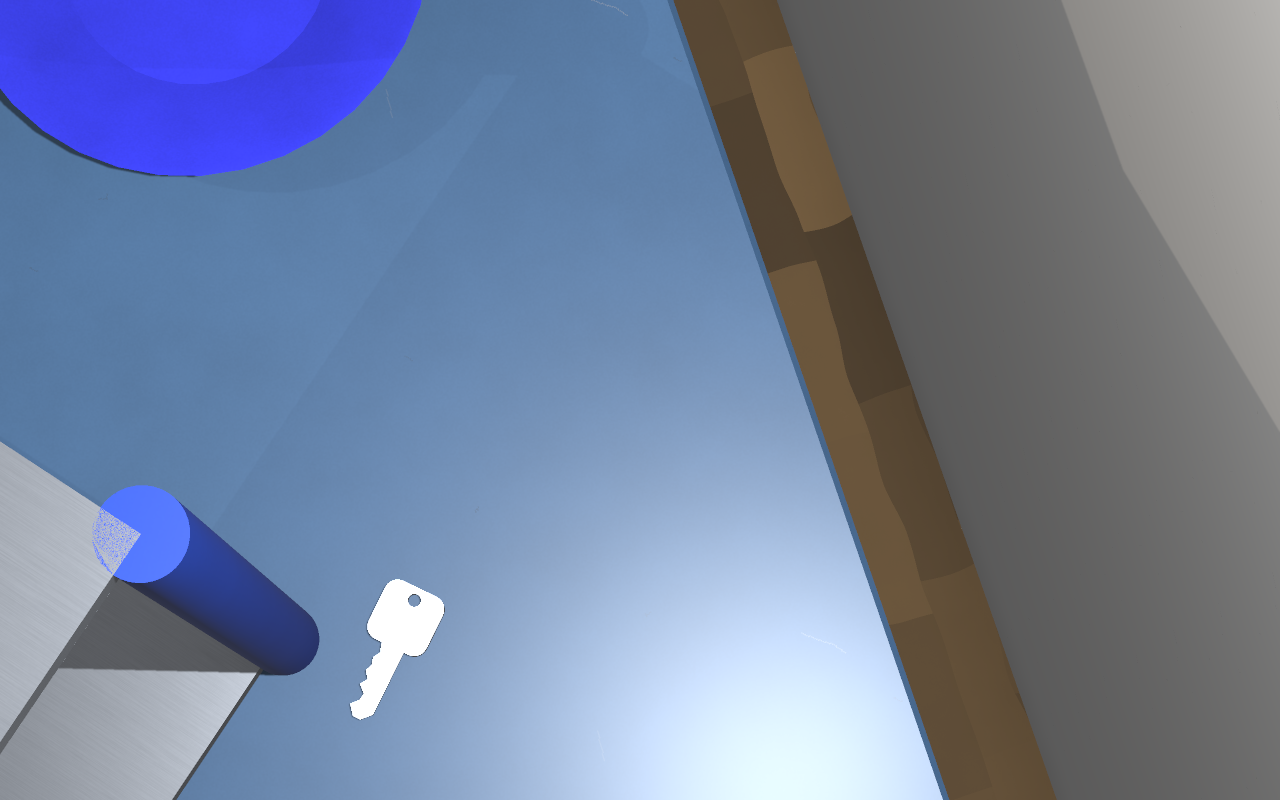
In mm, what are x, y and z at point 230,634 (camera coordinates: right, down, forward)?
(-108, 62, 882)

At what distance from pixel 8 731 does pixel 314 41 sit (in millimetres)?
357

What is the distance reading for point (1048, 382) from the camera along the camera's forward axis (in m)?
1.45

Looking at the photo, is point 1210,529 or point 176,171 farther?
point 1210,529

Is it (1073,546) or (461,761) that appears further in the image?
(1073,546)

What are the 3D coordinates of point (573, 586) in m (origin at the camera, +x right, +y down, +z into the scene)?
(-0.020, 0.057, 1.026)

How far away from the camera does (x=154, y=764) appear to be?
1011 mm

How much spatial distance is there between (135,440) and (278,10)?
142 millimetres

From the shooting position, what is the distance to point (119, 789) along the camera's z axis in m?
1.01

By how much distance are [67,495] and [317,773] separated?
28.4 centimetres

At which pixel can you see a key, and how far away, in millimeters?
[396,638], 1021 millimeters

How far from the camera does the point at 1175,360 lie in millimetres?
1166

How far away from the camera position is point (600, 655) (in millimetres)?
1023

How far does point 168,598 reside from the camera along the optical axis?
78.3 centimetres

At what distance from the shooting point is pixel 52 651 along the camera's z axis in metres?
0.74

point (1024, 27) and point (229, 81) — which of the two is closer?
point (229, 81)

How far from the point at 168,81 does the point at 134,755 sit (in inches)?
8.25

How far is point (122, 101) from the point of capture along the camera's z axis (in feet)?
3.41
